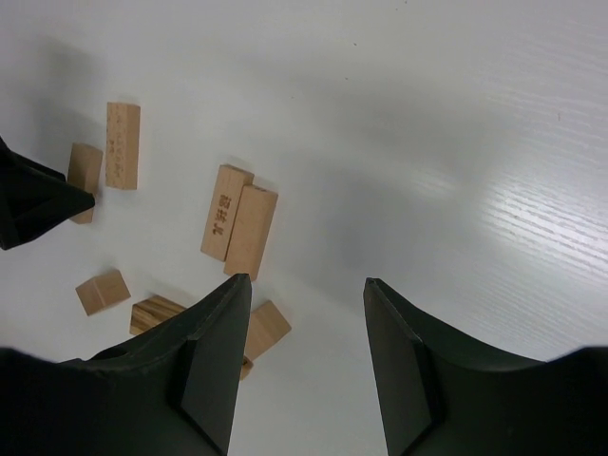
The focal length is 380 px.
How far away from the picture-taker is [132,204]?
0.35m

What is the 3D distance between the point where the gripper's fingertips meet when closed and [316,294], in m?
0.15

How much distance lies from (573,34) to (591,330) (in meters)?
0.17

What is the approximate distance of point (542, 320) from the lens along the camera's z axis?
0.772ft

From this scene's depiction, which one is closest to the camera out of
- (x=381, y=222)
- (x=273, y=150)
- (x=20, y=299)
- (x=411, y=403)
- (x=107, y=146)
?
(x=411, y=403)

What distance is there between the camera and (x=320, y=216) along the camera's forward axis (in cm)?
28.3

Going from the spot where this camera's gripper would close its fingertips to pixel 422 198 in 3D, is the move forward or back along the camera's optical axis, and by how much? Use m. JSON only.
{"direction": "forward", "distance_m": 0.104}

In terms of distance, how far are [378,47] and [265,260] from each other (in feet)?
0.58

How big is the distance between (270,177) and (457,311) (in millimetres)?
169

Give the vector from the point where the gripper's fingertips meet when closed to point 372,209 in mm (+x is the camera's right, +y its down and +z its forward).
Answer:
(47, -38, 118)

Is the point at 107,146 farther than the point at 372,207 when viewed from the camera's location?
Yes

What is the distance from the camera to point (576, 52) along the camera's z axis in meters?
0.21

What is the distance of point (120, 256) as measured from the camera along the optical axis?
0.37 meters

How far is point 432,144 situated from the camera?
24.6cm

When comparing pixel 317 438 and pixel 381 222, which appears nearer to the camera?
pixel 381 222

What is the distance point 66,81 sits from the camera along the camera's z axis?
362mm

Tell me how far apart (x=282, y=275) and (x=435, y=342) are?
0.23m

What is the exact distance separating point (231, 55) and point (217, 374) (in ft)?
0.87

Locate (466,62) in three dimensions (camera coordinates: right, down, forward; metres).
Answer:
(0.097, -0.107, 0.231)

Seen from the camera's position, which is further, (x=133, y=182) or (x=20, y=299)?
(x=20, y=299)

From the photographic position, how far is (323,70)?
266 mm

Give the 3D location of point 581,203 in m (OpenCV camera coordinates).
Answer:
(0.161, -0.017, 0.219)

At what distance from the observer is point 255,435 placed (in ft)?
1.10

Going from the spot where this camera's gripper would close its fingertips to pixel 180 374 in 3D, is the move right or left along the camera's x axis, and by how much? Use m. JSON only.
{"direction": "left", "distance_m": 0.022}

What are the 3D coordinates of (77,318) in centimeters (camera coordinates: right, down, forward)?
(-25.6, 9.4, 40.5)

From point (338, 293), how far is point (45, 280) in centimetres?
34.7

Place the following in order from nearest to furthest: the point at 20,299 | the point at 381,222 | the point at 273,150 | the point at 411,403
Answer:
the point at 411,403 < the point at 381,222 < the point at 273,150 < the point at 20,299
